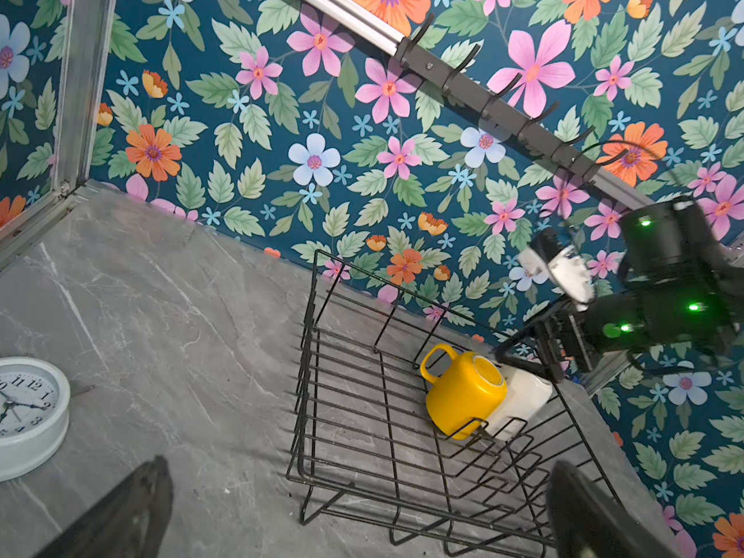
### In order to align with the white clock at pixel column 2, row 417, should the arm translate left or right?
left

### how much further forward from fingertips to the white clock at pixel column 2, row 417
Use m.
approximately 0.167 metres

